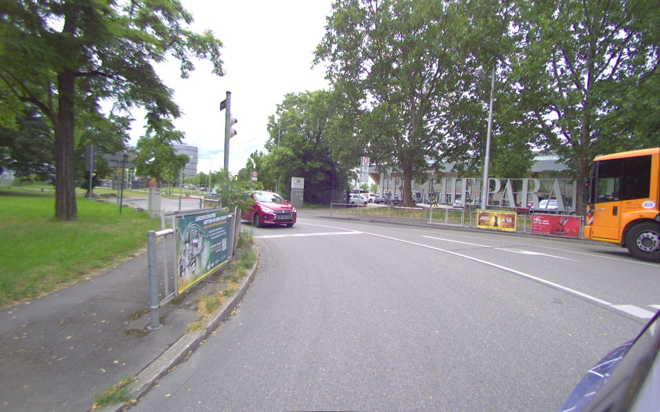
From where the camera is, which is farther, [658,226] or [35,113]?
[35,113]

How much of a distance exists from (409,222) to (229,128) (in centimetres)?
1466

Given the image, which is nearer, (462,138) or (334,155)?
(334,155)

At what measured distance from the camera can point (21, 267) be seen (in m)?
4.62

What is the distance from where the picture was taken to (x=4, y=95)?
10.2 meters

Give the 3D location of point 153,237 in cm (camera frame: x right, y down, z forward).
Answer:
(-176, 34, 348)

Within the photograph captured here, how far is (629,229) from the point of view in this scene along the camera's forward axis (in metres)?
9.32

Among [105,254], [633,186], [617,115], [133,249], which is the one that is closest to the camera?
[105,254]

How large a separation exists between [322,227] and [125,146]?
3672 cm

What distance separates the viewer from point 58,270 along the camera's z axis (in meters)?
4.90

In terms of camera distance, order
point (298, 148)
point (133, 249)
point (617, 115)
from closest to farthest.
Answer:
1. point (133, 249)
2. point (617, 115)
3. point (298, 148)

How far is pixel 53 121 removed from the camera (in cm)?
984

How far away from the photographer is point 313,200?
4233 cm

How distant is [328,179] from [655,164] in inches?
1283

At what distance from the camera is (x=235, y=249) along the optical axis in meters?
7.53

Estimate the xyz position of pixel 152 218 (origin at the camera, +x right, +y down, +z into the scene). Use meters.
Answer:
(-6.25, 0.57, 12.29)

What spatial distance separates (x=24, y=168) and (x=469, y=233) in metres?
33.0

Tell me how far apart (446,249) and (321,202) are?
34.3 meters

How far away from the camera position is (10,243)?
5.97m

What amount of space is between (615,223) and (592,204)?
83cm

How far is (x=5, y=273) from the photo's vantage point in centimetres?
448

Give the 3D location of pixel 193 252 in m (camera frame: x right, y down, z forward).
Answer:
(-1.67, 0.61, 4.30)

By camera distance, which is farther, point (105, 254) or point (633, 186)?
point (633, 186)
